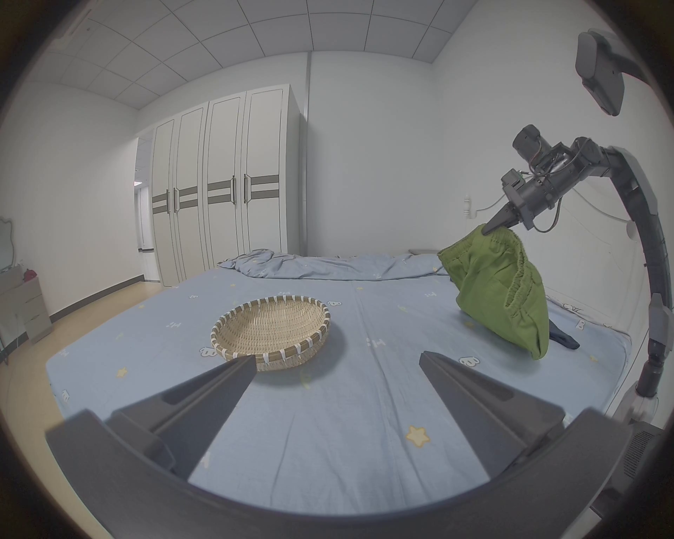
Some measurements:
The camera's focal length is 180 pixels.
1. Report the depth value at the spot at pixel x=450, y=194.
62.4 inches
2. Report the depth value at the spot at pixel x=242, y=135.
46.3 inches
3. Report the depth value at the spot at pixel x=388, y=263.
39.8 inches
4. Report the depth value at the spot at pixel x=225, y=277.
36.1 inches
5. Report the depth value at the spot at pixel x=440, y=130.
61.2 inches
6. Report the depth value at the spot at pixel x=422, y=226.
73.8 inches
